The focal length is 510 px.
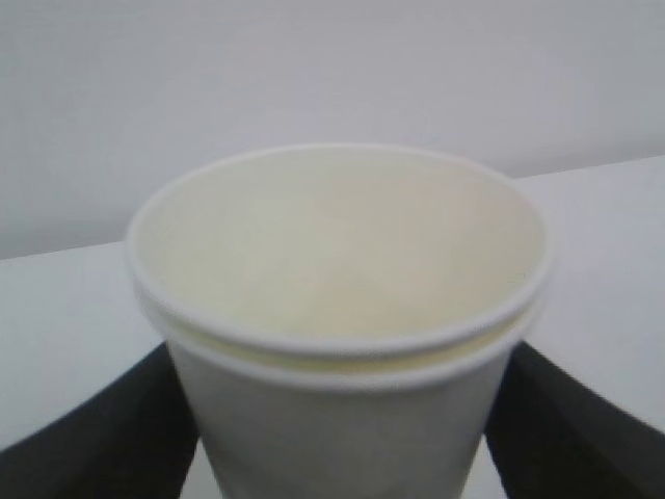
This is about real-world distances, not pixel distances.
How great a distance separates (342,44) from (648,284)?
18.3 centimetres

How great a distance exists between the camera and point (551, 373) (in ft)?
0.311

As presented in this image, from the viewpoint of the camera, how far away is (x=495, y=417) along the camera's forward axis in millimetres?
109

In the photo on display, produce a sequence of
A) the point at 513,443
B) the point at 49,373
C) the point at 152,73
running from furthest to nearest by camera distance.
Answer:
the point at 152,73, the point at 49,373, the point at 513,443

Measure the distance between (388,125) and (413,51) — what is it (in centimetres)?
4.3

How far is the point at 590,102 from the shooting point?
33.6 cm

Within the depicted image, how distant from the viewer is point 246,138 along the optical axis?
0.279 m

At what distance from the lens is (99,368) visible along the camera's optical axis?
0.183 meters

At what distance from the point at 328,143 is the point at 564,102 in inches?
6.22

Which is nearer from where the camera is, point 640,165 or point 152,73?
point 152,73

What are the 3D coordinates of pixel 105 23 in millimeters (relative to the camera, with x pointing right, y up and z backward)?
(-101, 93, -230)

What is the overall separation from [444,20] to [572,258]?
140 millimetres

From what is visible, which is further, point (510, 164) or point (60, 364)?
point (510, 164)

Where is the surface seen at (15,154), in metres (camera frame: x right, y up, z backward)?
(-0.154, 0.038, -0.250)

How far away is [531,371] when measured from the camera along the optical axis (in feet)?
0.312

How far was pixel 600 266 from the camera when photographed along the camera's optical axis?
0.778 ft

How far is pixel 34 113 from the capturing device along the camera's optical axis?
24.2 cm
